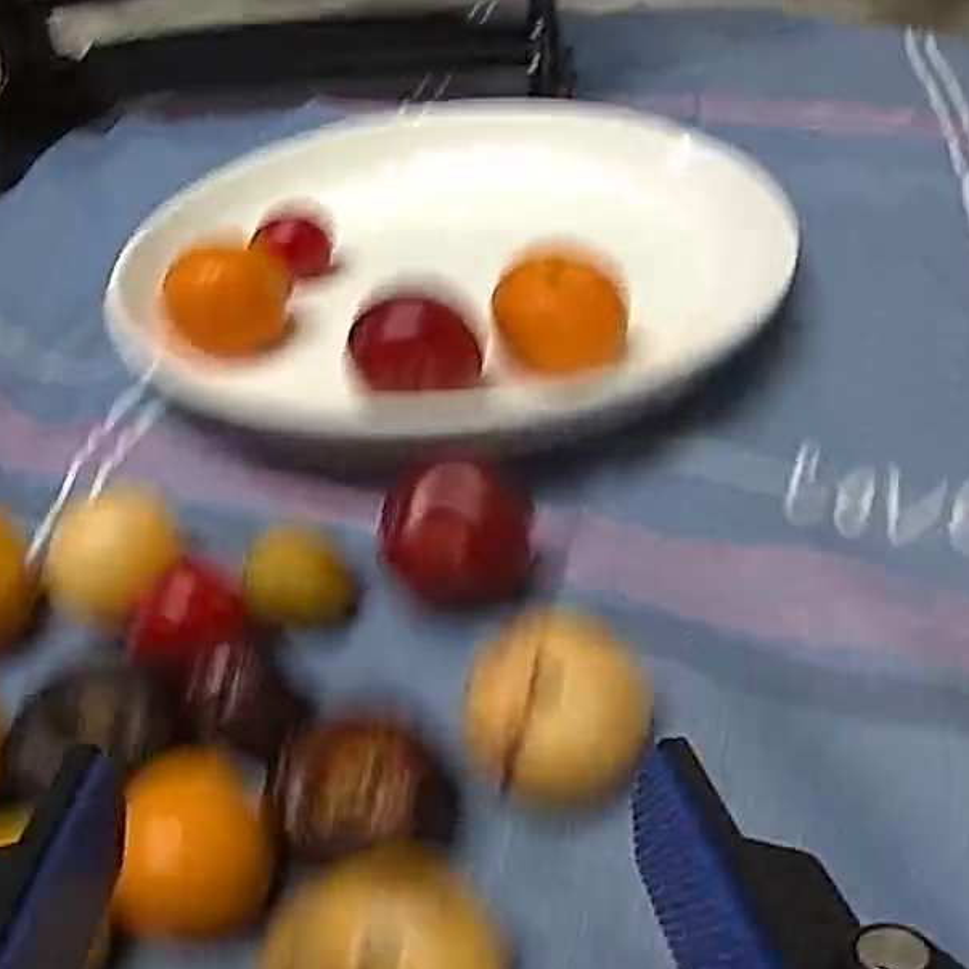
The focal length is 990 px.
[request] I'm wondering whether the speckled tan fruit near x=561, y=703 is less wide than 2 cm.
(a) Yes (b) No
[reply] b
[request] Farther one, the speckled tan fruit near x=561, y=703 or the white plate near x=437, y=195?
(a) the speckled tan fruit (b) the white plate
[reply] b
